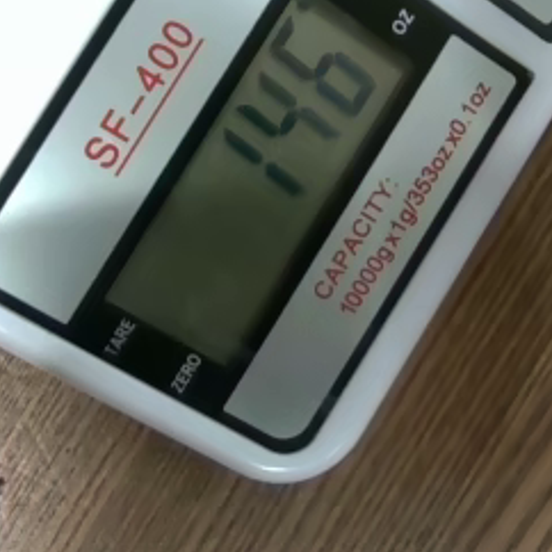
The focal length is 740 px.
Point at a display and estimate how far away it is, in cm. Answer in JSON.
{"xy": [199, 279], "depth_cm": 10.4}
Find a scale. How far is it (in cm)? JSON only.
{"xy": [153, 110], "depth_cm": 10.1}
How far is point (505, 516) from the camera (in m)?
0.129
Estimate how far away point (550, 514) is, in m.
0.130
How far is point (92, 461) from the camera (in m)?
0.122
